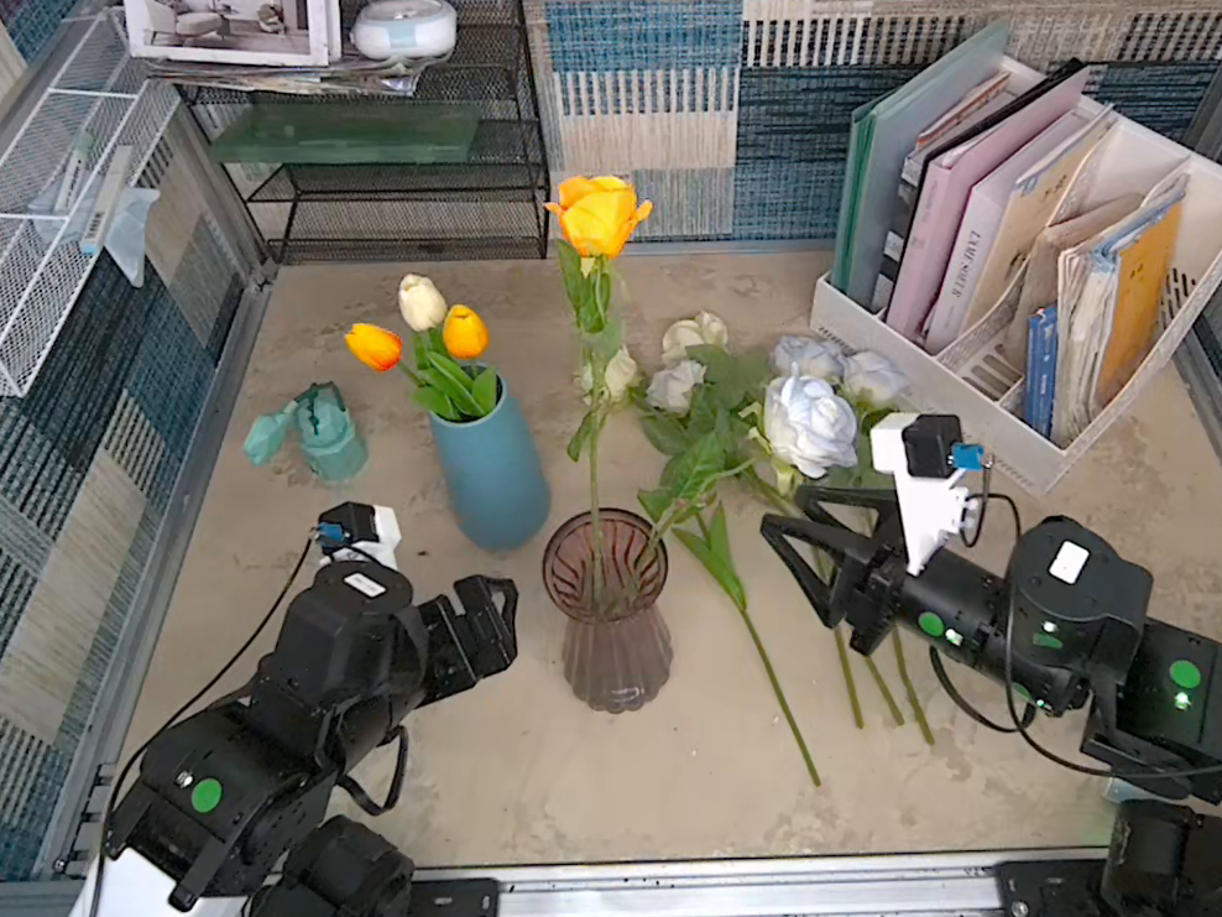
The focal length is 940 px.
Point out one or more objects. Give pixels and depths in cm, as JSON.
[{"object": "white tulip", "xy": [422, 305], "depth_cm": 74.6}, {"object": "orange red tulip", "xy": [380, 348], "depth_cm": 74.3}, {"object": "yellow orange tulip", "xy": [465, 333], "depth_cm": 72.2}, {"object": "blue cylindrical vase", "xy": [487, 458], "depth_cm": 81.3}, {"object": "white file organizer", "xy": [1025, 266], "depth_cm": 100.8}, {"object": "green folder", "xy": [865, 230], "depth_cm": 100.1}]
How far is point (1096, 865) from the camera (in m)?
0.761
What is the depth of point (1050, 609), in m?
0.473
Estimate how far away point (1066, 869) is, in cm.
76.7
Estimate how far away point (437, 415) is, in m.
0.810
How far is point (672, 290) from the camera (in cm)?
119.3
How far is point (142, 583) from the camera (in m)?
0.998
